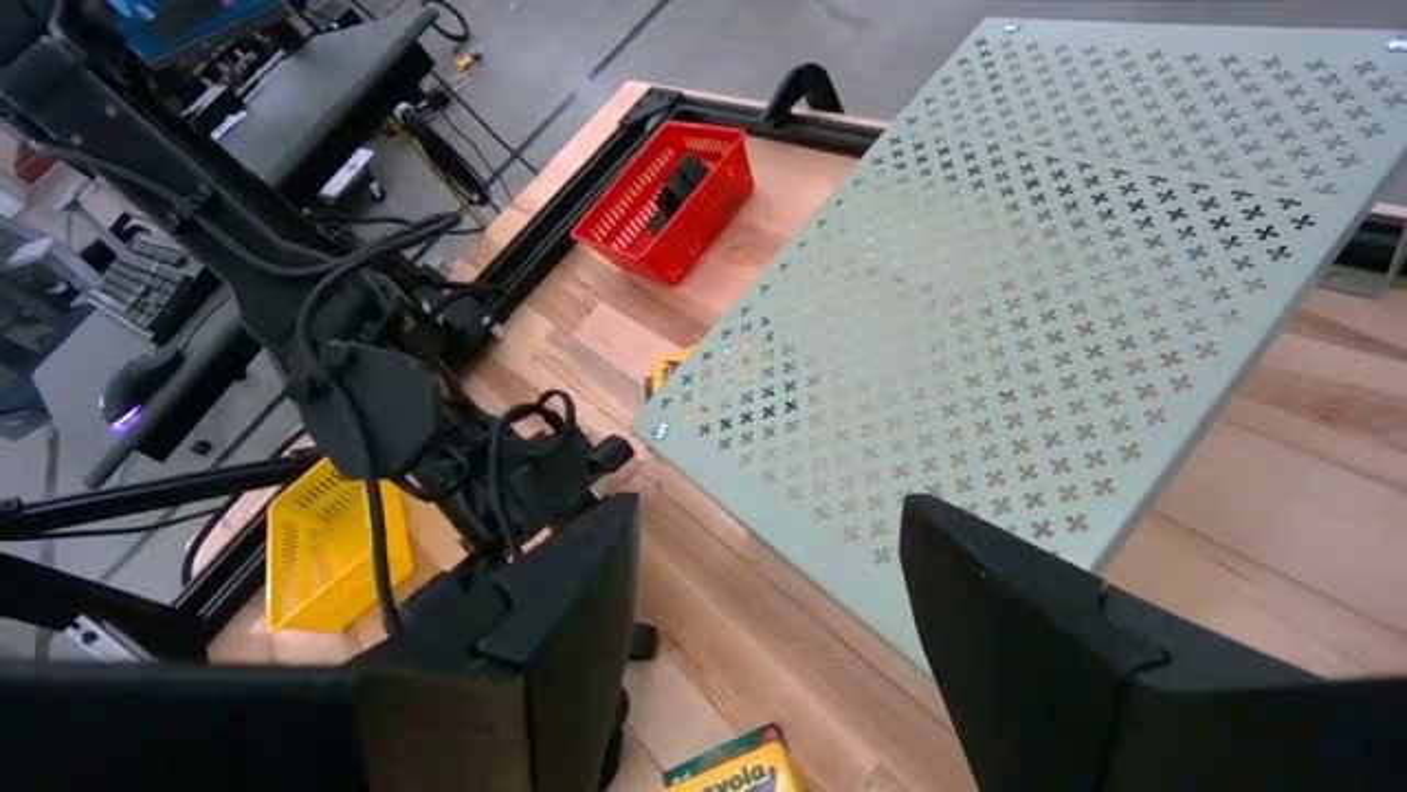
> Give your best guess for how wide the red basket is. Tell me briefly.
The red basket: about 15.8 cm.
